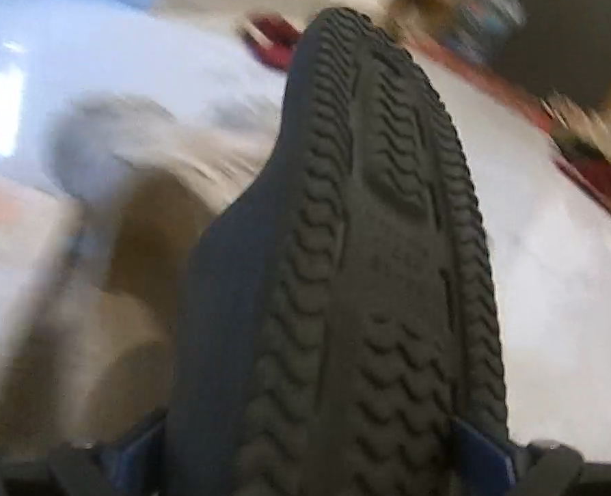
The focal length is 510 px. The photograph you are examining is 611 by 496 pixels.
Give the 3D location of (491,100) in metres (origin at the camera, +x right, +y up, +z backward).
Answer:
(0.593, 0.488, -1.513)

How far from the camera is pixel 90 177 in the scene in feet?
0.988

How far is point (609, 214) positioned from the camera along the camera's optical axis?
1086 mm

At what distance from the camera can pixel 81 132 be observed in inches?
12.44

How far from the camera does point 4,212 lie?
250mm

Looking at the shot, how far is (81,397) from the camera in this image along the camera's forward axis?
0.213 meters

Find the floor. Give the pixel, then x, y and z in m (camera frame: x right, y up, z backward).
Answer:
[581, 269], at (0.432, -0.026, -0.708)

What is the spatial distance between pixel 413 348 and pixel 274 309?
0.123ft

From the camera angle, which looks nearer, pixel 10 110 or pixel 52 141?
pixel 52 141

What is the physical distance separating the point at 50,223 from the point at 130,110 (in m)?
0.111

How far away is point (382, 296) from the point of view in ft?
0.409

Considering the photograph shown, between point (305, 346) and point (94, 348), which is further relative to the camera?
point (94, 348)

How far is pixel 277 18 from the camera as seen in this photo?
2.938ft

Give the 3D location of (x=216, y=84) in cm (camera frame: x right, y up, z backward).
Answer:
(-12.4, 23.2, -68.1)

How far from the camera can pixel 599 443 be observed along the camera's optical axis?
404 mm

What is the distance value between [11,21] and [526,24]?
2.166 meters

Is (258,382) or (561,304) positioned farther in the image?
(561,304)

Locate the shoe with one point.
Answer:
(363, 269)

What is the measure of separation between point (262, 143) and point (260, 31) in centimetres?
61.1
